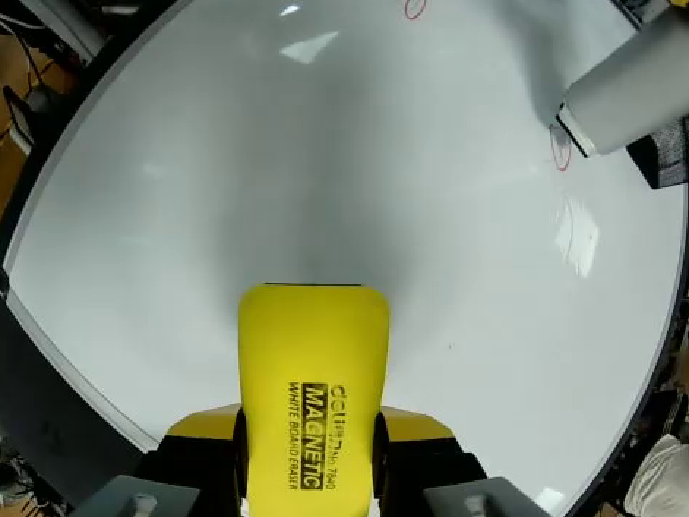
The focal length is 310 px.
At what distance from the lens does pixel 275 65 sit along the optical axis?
164 mm

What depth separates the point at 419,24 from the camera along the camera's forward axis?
0.579 ft

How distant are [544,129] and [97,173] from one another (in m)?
0.32

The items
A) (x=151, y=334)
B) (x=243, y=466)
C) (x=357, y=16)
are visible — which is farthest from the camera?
(x=357, y=16)

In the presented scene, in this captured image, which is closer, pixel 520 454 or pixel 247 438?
pixel 247 438

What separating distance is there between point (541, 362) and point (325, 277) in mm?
162

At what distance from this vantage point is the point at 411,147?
170 mm

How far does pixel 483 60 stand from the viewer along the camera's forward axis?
180mm

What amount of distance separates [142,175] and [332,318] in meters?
0.15

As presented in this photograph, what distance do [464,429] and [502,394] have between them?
0.112 ft

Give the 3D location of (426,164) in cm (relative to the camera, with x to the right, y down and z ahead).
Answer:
(4.8, -5.5, 17.0)

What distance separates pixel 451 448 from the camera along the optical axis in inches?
2.82

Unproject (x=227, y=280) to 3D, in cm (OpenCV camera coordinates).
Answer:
(-6.2, 1.1, 15.6)

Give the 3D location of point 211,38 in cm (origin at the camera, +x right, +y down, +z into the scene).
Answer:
(-8.7, -15.6, 16.1)

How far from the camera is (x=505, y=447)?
0.17 m

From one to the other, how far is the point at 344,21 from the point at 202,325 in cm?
22.0

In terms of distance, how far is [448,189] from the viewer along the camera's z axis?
0.17 m

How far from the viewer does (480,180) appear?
6.85 inches

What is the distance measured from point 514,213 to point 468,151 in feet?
0.16

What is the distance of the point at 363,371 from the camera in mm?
89

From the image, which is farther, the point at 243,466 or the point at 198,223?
the point at 198,223

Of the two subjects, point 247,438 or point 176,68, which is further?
point 176,68

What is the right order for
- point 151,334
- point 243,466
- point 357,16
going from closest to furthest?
point 243,466, point 151,334, point 357,16
